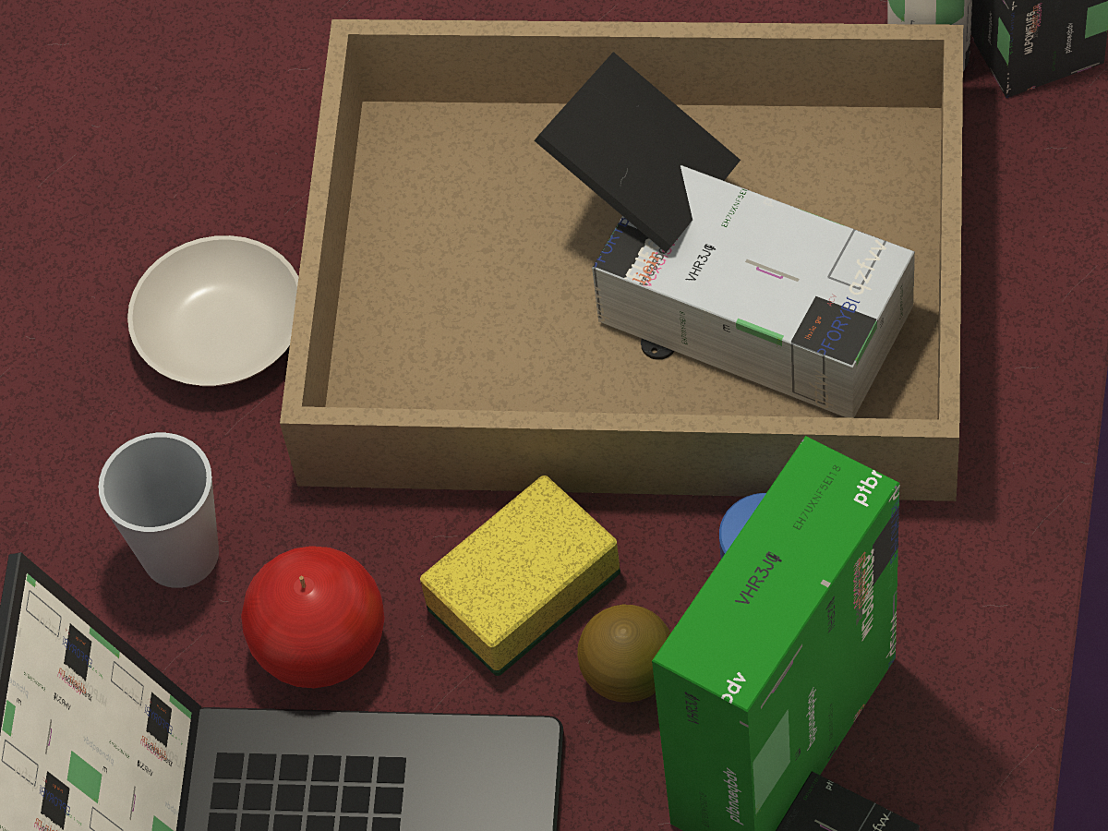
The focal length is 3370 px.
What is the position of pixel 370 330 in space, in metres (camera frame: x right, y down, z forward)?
(-0.115, -0.054, 2.109)

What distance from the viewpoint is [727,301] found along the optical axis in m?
2.022

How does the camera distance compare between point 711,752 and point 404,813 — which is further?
point 404,813

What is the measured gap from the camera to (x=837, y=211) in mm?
2128

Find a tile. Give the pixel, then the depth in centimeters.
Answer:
[634,149], 206.3 centimeters

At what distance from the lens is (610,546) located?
6.482 feet

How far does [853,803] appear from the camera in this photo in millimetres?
1894

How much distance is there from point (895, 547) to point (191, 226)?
56.2 cm

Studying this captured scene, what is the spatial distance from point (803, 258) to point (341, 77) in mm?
322

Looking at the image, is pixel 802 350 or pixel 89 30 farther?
pixel 89 30

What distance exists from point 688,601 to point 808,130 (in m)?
0.347

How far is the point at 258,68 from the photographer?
2.225 m

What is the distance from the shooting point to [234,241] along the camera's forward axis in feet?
6.969

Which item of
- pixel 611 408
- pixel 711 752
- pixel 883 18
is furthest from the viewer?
pixel 883 18

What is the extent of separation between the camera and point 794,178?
2144mm

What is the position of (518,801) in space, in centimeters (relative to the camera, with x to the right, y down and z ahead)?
(-2.0, 22.1, 192.6)

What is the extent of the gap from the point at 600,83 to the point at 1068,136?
0.308 meters

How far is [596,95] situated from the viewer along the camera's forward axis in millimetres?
2073
